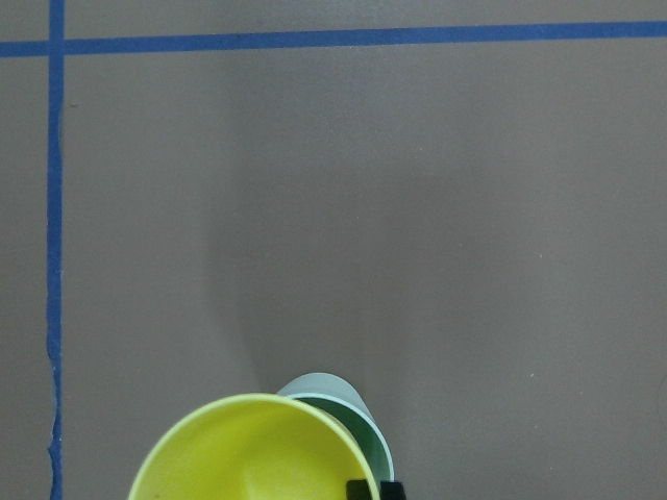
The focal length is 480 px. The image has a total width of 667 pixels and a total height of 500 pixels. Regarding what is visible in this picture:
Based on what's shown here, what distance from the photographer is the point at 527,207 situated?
304mm

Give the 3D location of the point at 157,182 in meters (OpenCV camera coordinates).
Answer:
(-0.114, -0.042, 0.311)

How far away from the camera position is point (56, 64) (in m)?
0.313

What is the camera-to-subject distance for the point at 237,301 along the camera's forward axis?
1.015 feet

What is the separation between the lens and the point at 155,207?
311 millimetres

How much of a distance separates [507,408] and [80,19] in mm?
373

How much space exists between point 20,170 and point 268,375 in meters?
0.210

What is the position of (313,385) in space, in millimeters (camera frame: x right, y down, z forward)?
(-11, 74, 259)

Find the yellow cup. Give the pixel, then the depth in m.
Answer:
[239, 457], 0.205 m

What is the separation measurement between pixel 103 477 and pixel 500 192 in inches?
12.39

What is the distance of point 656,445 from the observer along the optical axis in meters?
0.300

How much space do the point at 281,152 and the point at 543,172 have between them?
0.547ft

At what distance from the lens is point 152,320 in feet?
1.019

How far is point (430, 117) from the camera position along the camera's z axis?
0.307 m

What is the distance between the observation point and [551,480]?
0.302m
